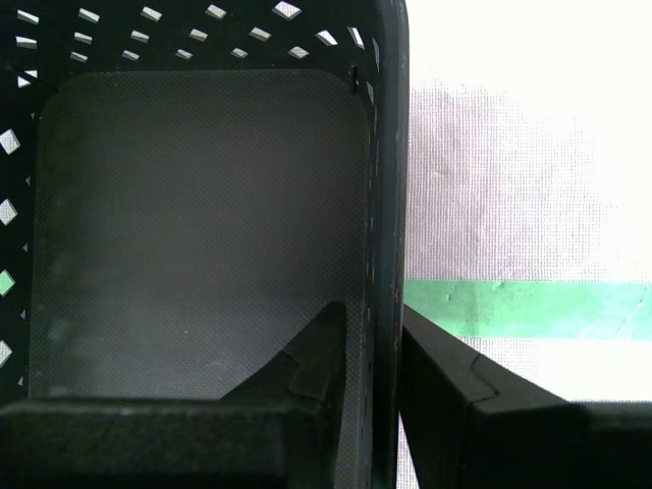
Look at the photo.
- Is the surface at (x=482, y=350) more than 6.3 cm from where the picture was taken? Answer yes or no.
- yes
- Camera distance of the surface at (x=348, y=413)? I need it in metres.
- 0.133 m
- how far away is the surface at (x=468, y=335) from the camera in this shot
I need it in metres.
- 0.132 m
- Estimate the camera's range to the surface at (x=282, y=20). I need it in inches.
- 4.3 in
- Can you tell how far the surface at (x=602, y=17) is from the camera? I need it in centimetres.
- 12.7 cm
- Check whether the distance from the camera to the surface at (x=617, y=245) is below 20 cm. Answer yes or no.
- yes
